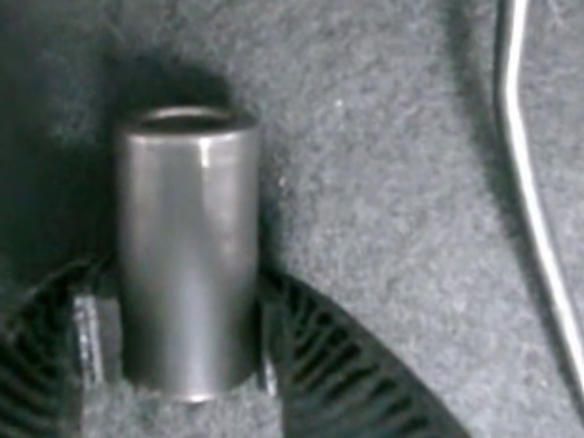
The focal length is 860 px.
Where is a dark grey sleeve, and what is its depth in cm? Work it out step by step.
Position in the image: (189, 248)
Endpoints: (187, 105), (187, 400)
Size in the image = 400 - 105 = 295 px
True size ≈ 3.8 cm
Depth = focal length · true size / size in the image = 860 · 3.8 / 295 = 11.1 cm
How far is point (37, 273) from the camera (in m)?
0.127
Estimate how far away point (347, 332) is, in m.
0.107
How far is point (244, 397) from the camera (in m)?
0.131
